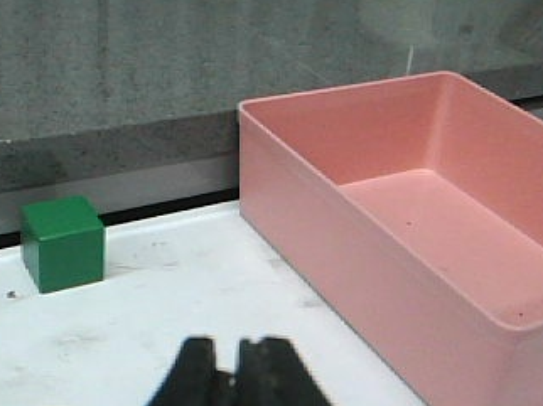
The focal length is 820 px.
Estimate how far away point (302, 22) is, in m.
0.882
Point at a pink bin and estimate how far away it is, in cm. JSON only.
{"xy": [511, 267], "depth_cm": 68.3}
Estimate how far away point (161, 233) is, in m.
0.676
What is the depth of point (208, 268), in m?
0.639
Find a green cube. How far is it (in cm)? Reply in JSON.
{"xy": [63, 233], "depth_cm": 57.9}
